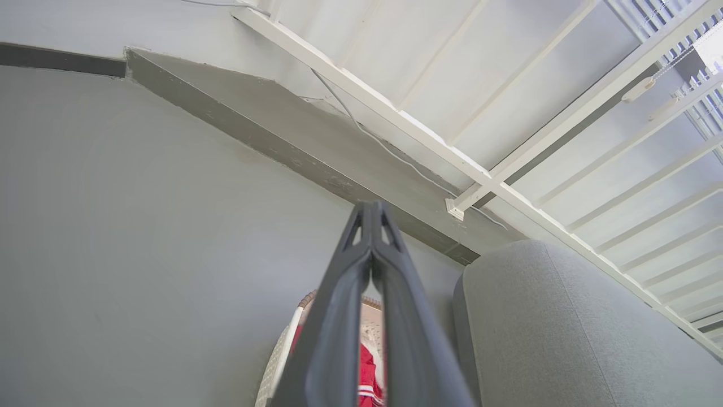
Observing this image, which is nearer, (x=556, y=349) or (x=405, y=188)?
(x=556, y=349)

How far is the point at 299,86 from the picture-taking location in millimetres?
881

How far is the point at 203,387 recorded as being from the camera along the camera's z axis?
14.57 inches

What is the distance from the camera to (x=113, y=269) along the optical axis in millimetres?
395

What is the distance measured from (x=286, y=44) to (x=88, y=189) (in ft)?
1.666

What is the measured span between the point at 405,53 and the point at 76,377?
1.011m

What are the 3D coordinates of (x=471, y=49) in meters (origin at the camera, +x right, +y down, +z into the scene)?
(0.349, -0.454, 0.845)

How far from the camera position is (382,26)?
0.830 m

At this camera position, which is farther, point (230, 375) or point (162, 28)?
point (162, 28)

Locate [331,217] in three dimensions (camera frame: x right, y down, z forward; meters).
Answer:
(-0.074, 0.060, 0.718)

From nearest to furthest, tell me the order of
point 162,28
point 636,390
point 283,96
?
point 636,390 < point 162,28 < point 283,96

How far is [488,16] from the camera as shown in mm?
782

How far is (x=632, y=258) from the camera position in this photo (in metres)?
1.039

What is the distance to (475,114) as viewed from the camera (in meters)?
0.749

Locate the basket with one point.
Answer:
(282, 351)

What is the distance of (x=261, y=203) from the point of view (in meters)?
0.624

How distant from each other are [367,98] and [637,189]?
0.897 m

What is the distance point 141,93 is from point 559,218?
1.356 m
